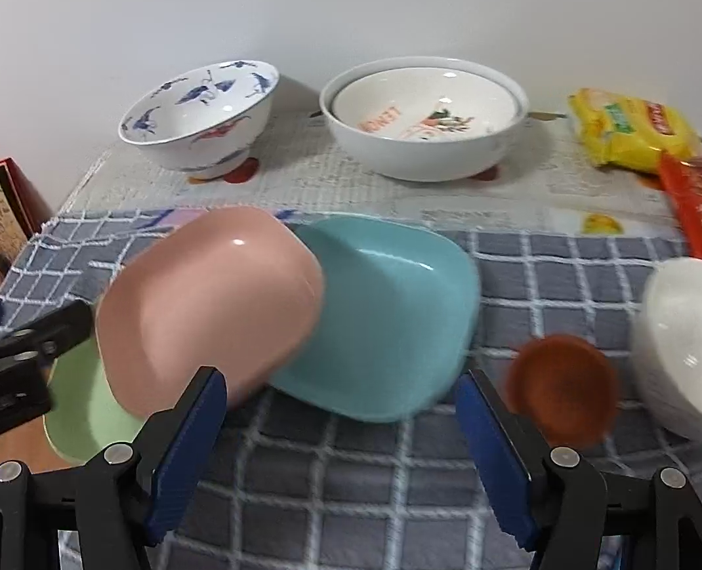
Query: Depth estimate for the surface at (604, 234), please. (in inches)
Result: 11.3 inches.
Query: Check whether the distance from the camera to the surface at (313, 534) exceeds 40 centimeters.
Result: No.
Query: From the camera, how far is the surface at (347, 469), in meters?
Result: 0.200 meters.
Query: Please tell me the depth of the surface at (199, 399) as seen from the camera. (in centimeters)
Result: 9.3 centimeters.
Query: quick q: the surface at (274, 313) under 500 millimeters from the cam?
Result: Yes.
